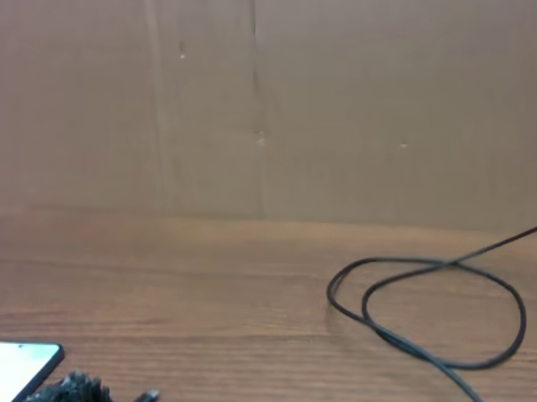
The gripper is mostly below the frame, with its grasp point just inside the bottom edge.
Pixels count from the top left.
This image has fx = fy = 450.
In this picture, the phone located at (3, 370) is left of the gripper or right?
left

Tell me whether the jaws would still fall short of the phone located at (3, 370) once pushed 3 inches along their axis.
yes

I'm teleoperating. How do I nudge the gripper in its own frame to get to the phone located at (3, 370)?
left 10.3 inches, down 6.9 inches, forward 8.1 inches

